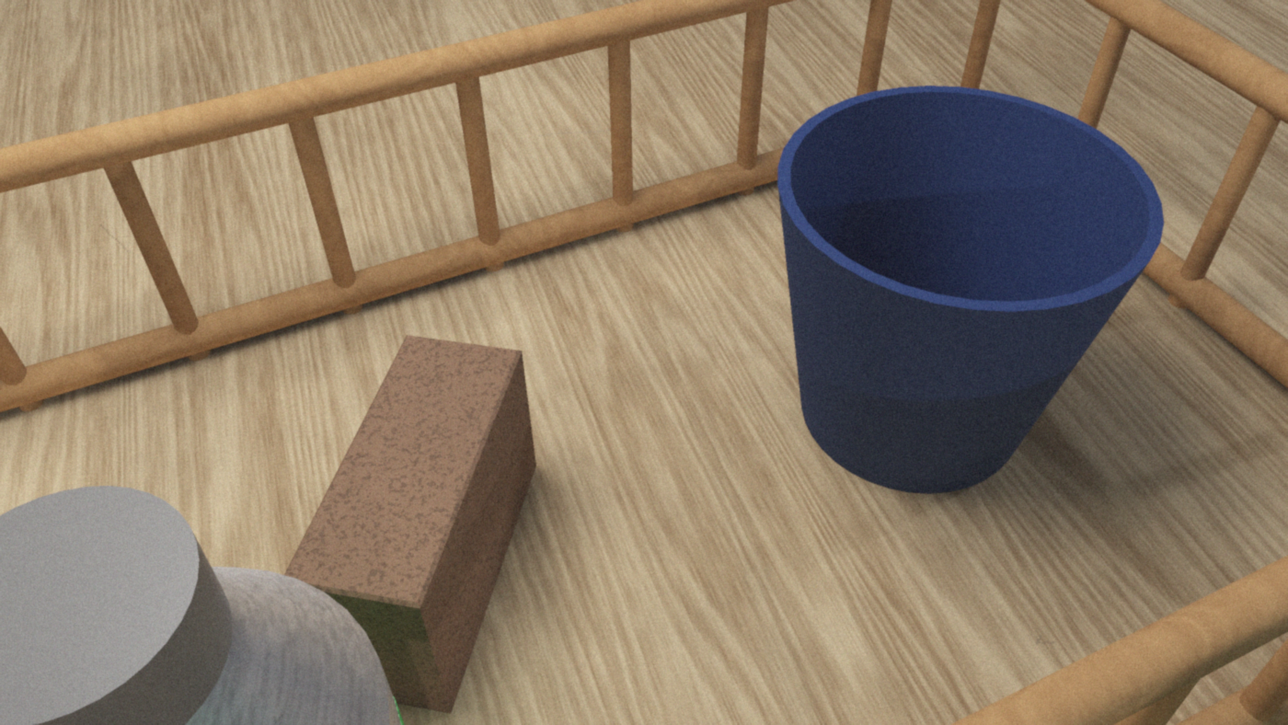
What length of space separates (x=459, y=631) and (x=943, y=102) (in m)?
0.177

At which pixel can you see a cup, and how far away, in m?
[955, 233], 0.293 m

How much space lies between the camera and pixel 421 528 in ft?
0.708

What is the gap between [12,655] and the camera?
109 mm

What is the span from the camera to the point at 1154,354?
0.313 meters

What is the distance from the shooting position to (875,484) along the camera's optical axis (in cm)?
27.9

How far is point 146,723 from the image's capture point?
0.368 ft

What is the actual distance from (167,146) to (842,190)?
0.173 m

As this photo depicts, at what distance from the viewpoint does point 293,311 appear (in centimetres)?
31.6

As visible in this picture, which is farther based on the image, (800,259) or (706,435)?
(706,435)

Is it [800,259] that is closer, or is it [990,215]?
[800,259]

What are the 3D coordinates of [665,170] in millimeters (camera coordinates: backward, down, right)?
(-380, -69, 8)

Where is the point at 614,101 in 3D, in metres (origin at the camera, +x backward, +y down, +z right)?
(-0.320, -0.079, -0.009)

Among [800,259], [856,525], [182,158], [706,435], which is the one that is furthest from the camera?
[182,158]

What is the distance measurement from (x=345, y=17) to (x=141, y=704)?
1.334ft

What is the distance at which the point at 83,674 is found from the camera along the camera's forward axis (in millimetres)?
107

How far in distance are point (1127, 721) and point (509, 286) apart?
0.710 feet

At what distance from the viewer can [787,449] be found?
0.945 feet
